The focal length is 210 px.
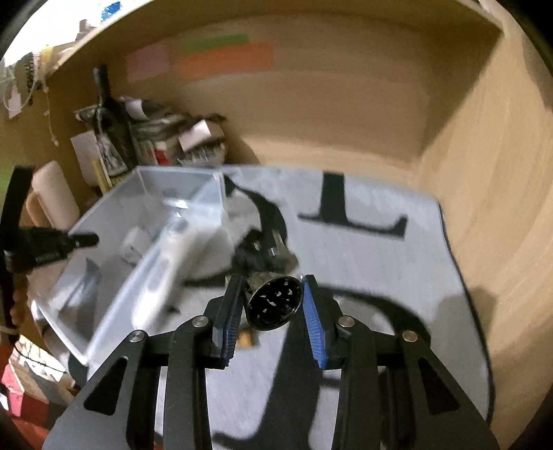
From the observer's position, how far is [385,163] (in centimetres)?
39.7

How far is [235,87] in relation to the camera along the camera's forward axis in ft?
1.194

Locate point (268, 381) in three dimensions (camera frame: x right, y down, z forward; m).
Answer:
(-0.003, 0.128, 0.148)

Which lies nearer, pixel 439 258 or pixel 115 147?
pixel 439 258

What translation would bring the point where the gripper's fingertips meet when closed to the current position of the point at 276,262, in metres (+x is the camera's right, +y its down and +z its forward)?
(0.004, 0.000, 0.113)

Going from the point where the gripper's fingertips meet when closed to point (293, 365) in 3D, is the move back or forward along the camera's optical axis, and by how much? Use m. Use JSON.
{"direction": "forward", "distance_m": 0.029}

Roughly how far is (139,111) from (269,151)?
0.293 metres

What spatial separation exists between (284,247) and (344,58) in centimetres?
35.6

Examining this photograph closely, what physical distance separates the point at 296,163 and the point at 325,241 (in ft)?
0.786

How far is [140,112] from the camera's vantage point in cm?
30.9

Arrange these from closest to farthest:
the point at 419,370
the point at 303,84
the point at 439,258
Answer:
the point at 419,370 → the point at 439,258 → the point at 303,84

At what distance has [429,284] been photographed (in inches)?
8.13

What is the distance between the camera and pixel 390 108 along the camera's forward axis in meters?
0.321

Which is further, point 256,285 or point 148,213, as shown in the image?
point 148,213

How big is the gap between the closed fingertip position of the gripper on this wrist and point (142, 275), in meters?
0.113

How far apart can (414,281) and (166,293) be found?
0.288 metres

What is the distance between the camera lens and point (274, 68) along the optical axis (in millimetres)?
324

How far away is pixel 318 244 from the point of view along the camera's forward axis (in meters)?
0.269

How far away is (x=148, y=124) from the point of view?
13.44 inches

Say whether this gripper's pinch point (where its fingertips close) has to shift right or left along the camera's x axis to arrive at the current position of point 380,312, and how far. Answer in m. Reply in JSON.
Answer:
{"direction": "right", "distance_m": 0.112}

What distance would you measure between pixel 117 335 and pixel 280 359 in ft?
0.464

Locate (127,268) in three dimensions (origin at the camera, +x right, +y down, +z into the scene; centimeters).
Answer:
(-19.5, 5.2, 23.7)

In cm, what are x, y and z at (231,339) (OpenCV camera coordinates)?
(-1.6, 4.3, 7.5)

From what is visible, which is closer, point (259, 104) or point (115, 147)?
point (115, 147)

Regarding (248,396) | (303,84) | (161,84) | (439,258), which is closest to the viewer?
(248,396)

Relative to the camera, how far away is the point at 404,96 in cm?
29.3

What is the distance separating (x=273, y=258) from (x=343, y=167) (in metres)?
0.293
